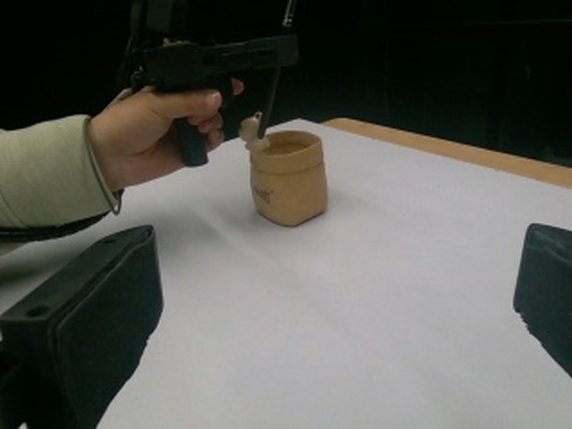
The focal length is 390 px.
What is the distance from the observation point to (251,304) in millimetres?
297

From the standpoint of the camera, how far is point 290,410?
216 millimetres

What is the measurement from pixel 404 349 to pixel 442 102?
1474 mm

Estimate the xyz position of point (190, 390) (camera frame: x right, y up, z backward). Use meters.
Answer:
(-0.057, -0.106, -0.236)

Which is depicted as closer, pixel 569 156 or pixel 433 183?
pixel 433 183

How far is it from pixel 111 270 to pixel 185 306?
0.246 meters

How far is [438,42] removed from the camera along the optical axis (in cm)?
140.9

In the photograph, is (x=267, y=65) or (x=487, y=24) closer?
(x=267, y=65)

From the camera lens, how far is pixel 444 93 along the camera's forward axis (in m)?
1.485

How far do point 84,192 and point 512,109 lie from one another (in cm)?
157.8

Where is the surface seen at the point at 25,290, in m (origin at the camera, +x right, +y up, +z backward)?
(-0.231, -0.068, -0.353)

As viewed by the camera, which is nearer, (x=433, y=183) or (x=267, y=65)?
(x=267, y=65)

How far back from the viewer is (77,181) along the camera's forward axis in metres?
0.329

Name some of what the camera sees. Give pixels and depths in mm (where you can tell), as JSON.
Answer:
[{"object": "rod", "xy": [267, 109]}, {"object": "cup", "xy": [288, 177], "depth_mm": 371}]

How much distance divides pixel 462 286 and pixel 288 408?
0.510 ft

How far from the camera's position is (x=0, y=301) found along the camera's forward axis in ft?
1.124

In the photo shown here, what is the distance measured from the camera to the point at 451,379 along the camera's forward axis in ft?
0.714

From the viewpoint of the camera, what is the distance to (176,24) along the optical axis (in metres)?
0.332
